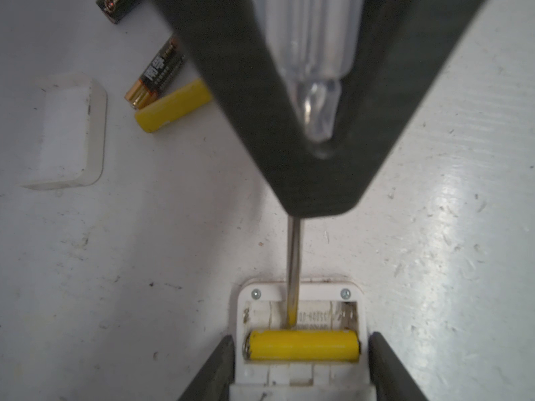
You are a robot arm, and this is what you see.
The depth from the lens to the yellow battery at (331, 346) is 8.6cm.
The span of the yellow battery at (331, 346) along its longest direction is 4.4cm.
